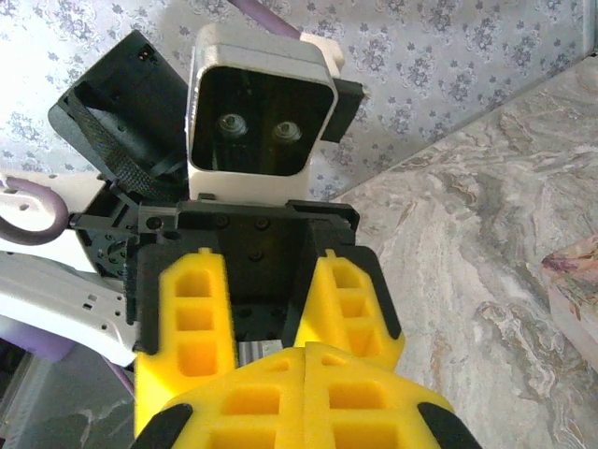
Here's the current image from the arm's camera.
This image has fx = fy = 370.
Input: which is deeper the spot at (309, 408) or the spot at (109, 96)
Output: the spot at (109, 96)
Input: So how far away from us is the spot at (39, 200) in this picture in centimeters? No need to be exact.
Output: about 24 cm
Input: What depth does the camera see the spot at (115, 90) at in centimeters? No need to be exact.
Output: about 17 cm
Input: Check whether the distance from the camera to the spot at (517, 175) is below 70 cm. (yes/no)
Output: yes
